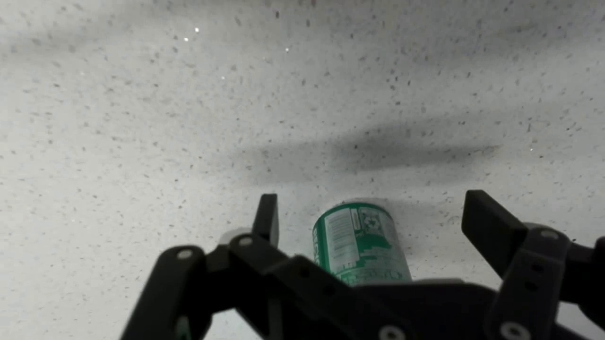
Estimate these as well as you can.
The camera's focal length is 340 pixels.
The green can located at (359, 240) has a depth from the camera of 19.9 cm.
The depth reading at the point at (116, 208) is 22.5 cm.
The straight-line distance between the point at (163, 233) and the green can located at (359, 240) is 13.8 cm.
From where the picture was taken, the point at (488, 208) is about 13.5 cm away.
